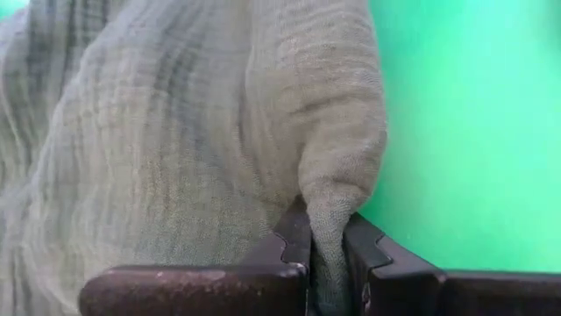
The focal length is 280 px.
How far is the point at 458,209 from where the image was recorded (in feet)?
0.390

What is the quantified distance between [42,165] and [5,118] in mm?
47

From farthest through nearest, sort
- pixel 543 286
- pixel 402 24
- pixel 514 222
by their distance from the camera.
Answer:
pixel 402 24, pixel 514 222, pixel 543 286

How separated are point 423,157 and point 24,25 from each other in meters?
0.221

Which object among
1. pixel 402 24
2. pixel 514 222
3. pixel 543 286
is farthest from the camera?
pixel 402 24

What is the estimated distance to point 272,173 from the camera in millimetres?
111

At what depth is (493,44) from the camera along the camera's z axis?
0.128 meters

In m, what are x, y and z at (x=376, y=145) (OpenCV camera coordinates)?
(0.031, -0.005, 0.093)

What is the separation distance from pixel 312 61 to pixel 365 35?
0.022m

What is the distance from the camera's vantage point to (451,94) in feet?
0.422

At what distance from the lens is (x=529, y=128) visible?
0.117 meters

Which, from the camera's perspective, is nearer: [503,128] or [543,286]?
[543,286]

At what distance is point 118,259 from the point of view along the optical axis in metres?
0.110

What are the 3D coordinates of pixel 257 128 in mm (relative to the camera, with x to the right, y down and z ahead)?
(-10, -13, 116)

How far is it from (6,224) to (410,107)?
0.657 feet

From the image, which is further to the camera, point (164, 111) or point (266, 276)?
point (164, 111)

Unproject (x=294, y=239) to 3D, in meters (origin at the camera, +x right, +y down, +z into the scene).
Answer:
(0.003, 0.019, 0.071)

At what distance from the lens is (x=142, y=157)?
0.373 feet

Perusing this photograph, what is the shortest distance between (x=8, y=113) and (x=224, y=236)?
144 mm

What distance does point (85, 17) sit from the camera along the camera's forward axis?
159mm

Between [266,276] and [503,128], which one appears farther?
[503,128]

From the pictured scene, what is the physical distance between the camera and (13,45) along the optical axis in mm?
155

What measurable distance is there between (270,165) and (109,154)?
0.226 ft
